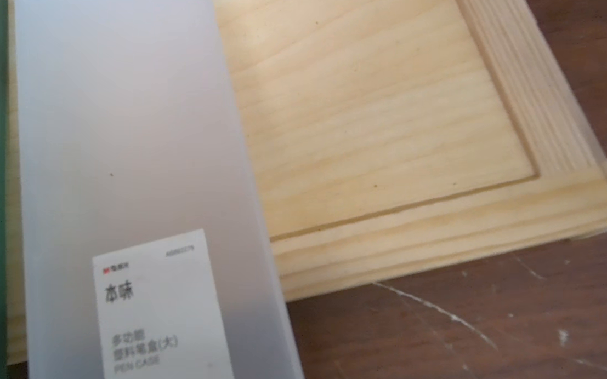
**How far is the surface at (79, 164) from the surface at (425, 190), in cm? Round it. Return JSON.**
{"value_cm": 12}

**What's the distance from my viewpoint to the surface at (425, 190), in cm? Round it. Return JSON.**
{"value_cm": 14}

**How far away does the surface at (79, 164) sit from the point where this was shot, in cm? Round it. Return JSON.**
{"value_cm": 11}

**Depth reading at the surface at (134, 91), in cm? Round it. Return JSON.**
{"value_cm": 12}

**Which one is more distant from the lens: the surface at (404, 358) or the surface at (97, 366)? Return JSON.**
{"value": "surface at (404, 358)"}

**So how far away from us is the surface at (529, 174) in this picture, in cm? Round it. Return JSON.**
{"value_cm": 15}

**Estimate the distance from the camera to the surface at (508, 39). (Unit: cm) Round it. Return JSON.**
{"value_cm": 17}

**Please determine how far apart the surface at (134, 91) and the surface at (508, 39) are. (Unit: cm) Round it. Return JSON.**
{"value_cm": 14}

